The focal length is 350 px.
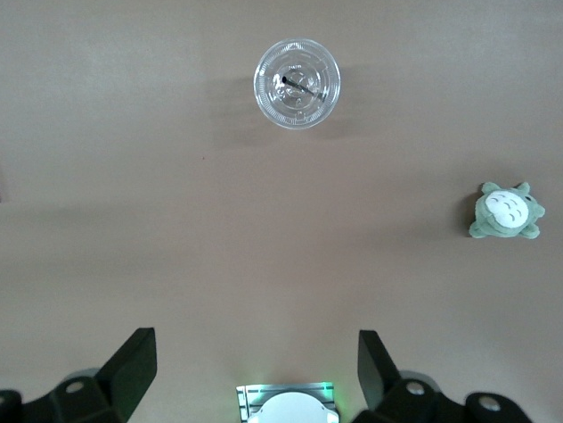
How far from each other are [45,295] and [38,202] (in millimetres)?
185

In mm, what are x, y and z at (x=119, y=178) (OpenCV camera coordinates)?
(-270, -56, 576)

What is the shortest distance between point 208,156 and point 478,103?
433mm

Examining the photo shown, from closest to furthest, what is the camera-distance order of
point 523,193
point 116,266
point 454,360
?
point 523,193
point 116,266
point 454,360

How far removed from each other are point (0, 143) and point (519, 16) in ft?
2.71

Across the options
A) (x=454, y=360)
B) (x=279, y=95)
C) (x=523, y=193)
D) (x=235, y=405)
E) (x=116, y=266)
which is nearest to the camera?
(x=279, y=95)

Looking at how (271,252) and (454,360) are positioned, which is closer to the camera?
(271,252)

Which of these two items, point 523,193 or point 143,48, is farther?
point 523,193

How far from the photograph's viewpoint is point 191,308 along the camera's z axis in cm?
64.8

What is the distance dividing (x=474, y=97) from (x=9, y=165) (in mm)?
760

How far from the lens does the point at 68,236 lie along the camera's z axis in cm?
60.9

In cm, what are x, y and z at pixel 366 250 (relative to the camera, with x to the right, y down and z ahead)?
(15.0, 6.8, 60.6)

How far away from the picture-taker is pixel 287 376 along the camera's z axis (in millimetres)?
691

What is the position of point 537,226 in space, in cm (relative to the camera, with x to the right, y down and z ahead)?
(40.4, 2.3, 53.5)

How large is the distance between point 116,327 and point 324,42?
62.9cm

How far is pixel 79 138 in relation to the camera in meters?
0.56

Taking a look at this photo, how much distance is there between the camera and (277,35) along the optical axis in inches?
19.96

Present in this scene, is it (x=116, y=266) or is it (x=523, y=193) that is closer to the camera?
(x=523, y=193)

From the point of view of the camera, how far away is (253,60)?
51.8 cm

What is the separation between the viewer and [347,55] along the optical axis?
20.19 inches

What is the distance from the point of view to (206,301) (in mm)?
643

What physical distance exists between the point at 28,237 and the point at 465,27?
2.604 feet

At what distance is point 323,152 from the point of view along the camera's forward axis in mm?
556
